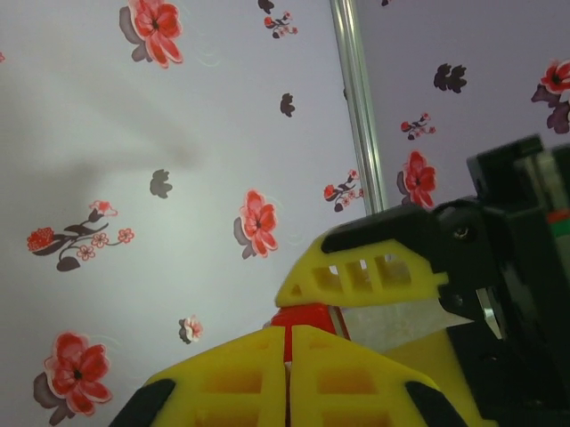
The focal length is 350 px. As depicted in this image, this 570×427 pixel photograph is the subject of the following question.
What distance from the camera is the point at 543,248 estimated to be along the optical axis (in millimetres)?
81

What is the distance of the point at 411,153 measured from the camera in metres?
0.673

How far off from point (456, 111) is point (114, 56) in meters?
0.532

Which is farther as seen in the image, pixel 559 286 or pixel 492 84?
pixel 492 84

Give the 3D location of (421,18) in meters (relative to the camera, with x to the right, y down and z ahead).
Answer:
(0.229, -0.328, 0.582)

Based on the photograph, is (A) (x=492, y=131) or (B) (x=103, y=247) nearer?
(B) (x=103, y=247)

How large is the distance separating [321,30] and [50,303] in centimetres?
64.0

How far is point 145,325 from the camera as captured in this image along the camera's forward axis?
508mm

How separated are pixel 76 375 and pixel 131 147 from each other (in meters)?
0.315

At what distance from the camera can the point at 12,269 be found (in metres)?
0.417

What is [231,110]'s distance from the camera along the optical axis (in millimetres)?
573

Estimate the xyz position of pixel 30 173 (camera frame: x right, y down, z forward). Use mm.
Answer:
(-310, -49, 423)

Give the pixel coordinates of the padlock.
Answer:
(307, 318)

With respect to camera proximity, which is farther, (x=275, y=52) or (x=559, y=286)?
(x=275, y=52)

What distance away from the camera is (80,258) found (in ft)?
1.500

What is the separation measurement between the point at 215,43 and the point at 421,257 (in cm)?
55.6

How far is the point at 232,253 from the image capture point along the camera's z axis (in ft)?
1.919

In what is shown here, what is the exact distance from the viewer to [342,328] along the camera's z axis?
0.417 ft
